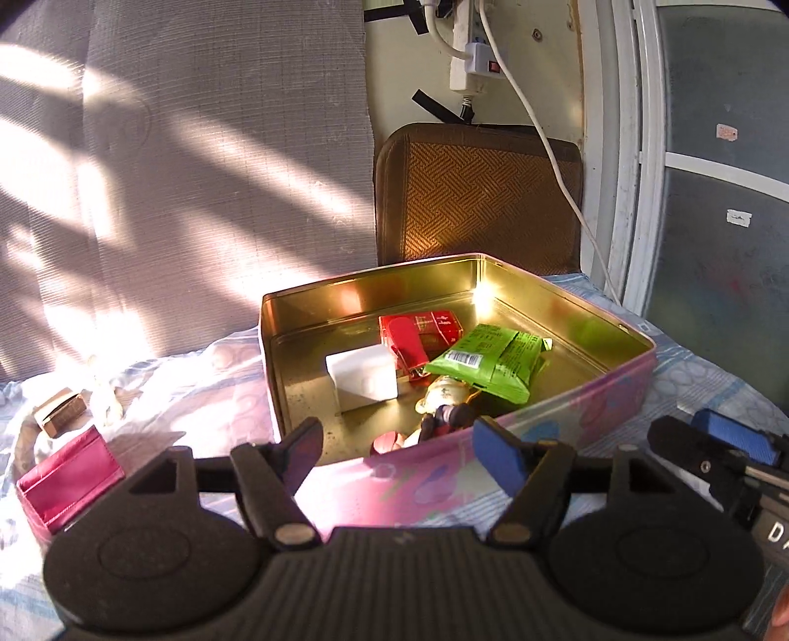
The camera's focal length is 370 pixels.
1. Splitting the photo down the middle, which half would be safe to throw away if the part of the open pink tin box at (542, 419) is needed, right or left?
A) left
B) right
A) left
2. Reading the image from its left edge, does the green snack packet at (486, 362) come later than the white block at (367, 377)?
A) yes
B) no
A) yes
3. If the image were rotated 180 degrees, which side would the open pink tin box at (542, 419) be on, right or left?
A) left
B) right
A) left
